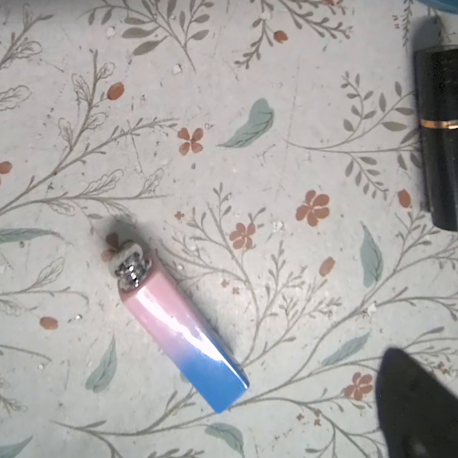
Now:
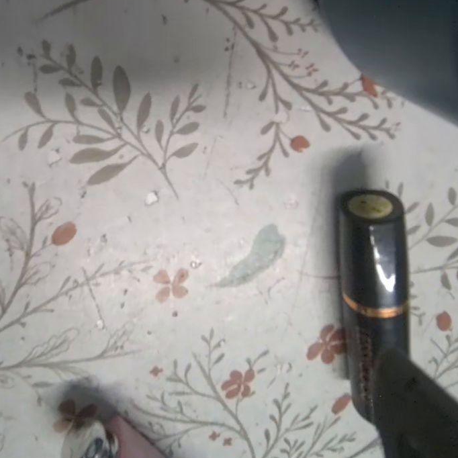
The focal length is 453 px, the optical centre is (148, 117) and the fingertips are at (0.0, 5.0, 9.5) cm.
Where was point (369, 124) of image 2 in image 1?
[329, 26]
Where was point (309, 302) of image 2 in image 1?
[295, 167]
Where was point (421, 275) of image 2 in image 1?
[381, 154]
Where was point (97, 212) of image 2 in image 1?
[138, 76]
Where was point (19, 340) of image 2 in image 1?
[80, 174]
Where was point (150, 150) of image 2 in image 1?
[176, 32]
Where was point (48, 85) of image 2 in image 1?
out of view
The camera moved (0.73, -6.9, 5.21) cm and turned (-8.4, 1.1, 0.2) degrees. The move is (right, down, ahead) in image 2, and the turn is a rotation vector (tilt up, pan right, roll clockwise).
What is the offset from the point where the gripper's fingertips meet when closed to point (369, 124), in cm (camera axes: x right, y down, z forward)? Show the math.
In image 1: (329, 26)
Lens distortion: small
With the camera's turn undone = (329, 26) rotated by (8.4, -1.1, -0.2) degrees = (326, -45)
Disparity in y = -45 - 124 = -169 px
Pixels from centre = -45 - 117 = -162 px
Depth = (focal length · move down - pixels from centre · move ahead) / disparity = (453 · (-6.9) - (-162) · 5.21) / (-169) = (-3125.7 - (-844.02)) / (-169) = -2281.68 / (-169) = 13.5 cm
Right of the camera = (x - centre x) · depth / focal length = (369 - 148) · 13.5 / 453 = 6.6 cm
Down from the camera = (y - centre y) · depth / focal length = (124 - 117) · 13.5 / 453 = 0.2 cm
Offset = (right, down, depth) - fingertips = (6.6, 0.2, 13.5) - (0.0, 5.0, 9.5) = (6.6, -4.8, 4.0) cm
Would closing now pinch that exact spot? no
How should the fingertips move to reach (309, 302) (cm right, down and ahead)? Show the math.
In image 1: (295, 167)
Lens distortion: small
With the camera's turn undone = (295, 167) rotated by (8.4, -1.1, -0.2) degrees = (285, 100)
Disparity in y = 100 - 302 = -202 px
Pixels from centre = 100 - 117 = -17 px
Depth = (focal length · move down - pixels from centre · move ahead) / disparity = (453 · (-6.9) - (-17) · 5.21) / (-202) = (-3125.7 - (-88.57)) / (-202) = -3037.13 / (-202) = 15.0 cm
Right of the camera ≈ 5.3 cm
Down from the camera ≈ 5.7 cm
Offset = (right, down, depth) - fingertips = (5.3, 5.7, 15.0) - (0.0, 5.0, 9.5) = (5.3, 0.7, 5.5) cm
Would closing now pinch that exact spot? no
